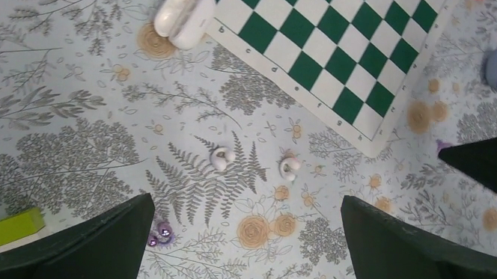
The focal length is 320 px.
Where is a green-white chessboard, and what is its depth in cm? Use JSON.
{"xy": [336, 36], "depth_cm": 40.9}
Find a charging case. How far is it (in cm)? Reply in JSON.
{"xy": [184, 17], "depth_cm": 32.6}
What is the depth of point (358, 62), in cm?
42.0
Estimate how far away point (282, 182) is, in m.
0.389
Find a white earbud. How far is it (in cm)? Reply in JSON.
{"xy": [224, 155], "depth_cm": 36.1}
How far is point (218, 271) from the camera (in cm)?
36.5
